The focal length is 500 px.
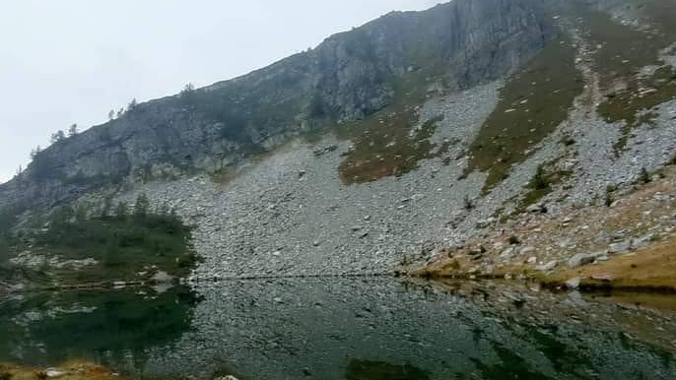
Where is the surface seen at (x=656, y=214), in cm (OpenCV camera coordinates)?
(3456, 267, 5173)

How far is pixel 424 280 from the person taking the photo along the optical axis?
61251mm

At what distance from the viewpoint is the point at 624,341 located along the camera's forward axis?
89.5 feet

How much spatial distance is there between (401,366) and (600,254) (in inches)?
1322

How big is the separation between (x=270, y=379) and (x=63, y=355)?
18757 mm

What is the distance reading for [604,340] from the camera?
91.3ft

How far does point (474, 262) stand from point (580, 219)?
45.4 feet

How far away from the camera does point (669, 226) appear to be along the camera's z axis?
48743 millimetres

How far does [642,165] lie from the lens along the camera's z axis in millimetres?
63516

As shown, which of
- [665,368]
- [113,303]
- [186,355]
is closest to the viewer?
[665,368]

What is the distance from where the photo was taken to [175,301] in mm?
67121

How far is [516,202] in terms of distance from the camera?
235 feet

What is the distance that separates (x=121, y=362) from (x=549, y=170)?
2578 inches

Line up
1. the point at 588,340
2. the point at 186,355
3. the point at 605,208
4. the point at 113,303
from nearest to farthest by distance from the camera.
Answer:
the point at 588,340 < the point at 186,355 < the point at 605,208 < the point at 113,303

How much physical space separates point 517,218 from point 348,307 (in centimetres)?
3147

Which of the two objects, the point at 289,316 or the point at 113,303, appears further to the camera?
the point at 113,303

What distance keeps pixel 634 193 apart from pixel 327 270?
43647mm

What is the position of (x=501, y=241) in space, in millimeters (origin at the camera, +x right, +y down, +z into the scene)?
(21228, 6778, 63037)

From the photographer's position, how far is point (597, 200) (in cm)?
6072

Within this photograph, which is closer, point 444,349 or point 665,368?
point 665,368

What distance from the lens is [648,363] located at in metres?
23.0

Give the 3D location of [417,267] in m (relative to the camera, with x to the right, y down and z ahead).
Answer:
(10.95, 10.63, 66.96)
